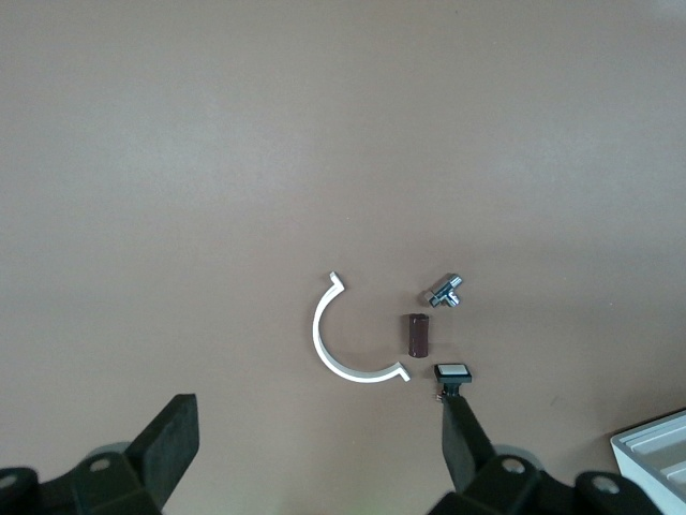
Measured from the camera, the spot at pixel (227,245) is 0.61 m away.
The spot at pixel (438,39) is at a depth of 0.57 m.
The Euclidean distance from the spot at pixel (257,218) to the spot at pixel (295,17) measures 0.28 m.
The depth of the spot at pixel (257,218) is 0.61 m.
Measured in 3D, the distance from the spot at pixel (592,233) to the spot at pixel (227,245) is 0.55 m.
The distance between the camera and the spot at pixel (300,201) comes out to 0.61 m.
